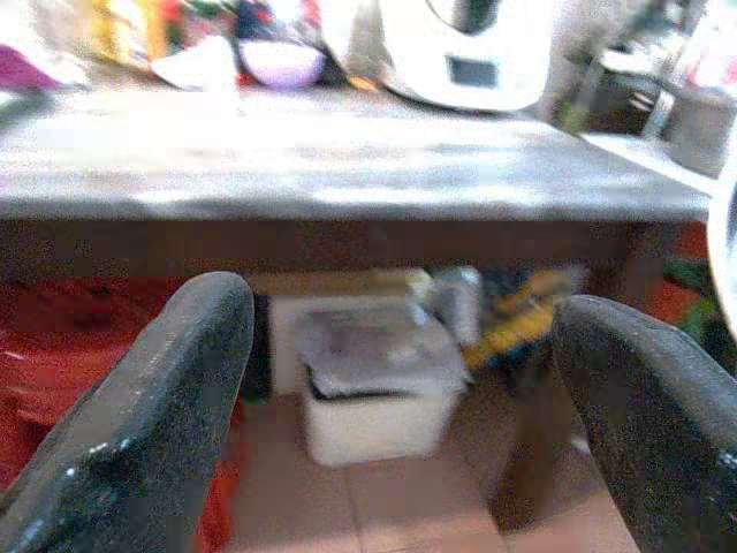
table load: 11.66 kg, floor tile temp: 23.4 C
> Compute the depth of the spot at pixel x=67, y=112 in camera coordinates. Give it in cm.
58.2
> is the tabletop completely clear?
No, there are several items sitting on it.
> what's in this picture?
A blurry wrist-camera view of two dark gripper fingers in front of a cluttered grey-topped table, with a white bin and other items underneath on a tiled floor.
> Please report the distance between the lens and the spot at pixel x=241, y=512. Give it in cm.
90.0
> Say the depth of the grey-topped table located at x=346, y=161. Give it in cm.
50.9
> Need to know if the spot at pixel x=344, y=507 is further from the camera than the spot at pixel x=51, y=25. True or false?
true
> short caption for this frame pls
Gripper facing a cluttered table
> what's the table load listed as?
The table load is listed as 11.66 kg.
